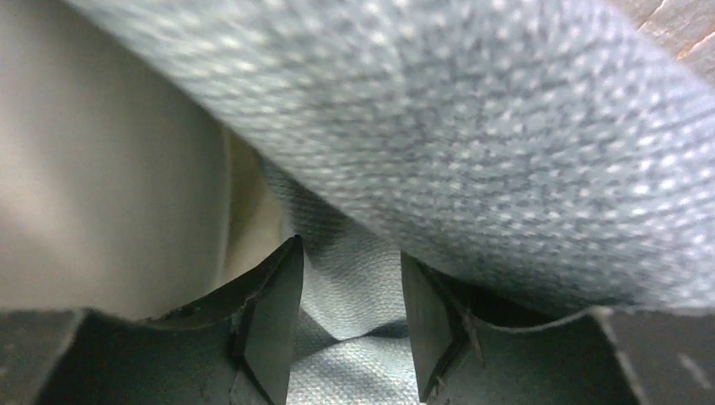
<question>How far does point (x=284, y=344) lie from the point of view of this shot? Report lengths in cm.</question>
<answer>11.2</answer>
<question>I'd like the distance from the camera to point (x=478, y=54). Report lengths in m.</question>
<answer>0.057</answer>
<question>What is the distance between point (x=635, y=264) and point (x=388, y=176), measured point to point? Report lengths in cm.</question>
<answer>4.7</answer>
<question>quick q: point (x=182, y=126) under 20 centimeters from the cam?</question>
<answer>Yes.</answer>
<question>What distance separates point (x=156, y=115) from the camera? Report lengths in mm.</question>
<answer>117</answer>
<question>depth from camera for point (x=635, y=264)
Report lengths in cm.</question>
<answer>6.5</answer>
